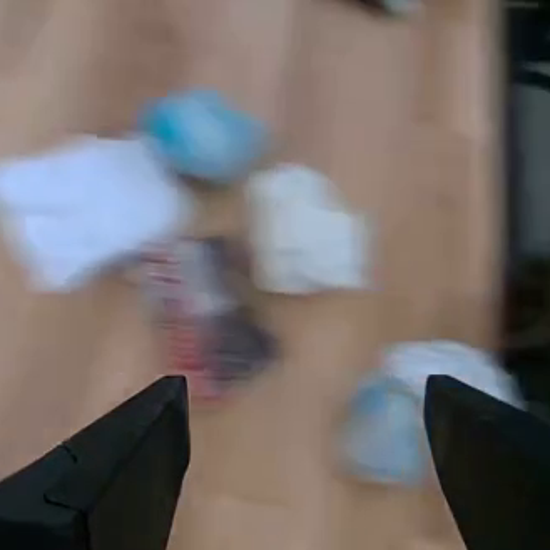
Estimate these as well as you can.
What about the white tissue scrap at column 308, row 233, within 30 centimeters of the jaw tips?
Yes.
